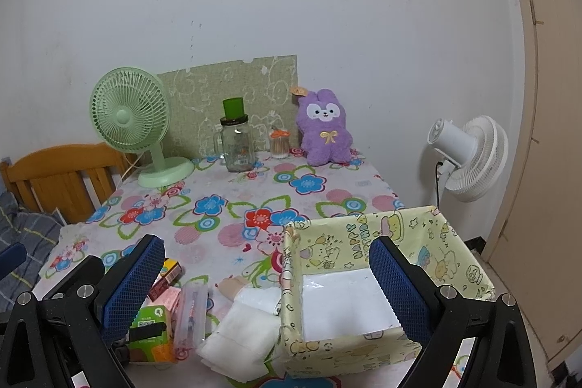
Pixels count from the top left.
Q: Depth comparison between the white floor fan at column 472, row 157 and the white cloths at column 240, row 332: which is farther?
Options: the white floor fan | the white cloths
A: the white floor fan
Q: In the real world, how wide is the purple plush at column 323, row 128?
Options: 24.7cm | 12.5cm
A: 12.5cm
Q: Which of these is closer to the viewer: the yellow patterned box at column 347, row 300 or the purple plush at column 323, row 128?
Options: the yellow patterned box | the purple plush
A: the yellow patterned box
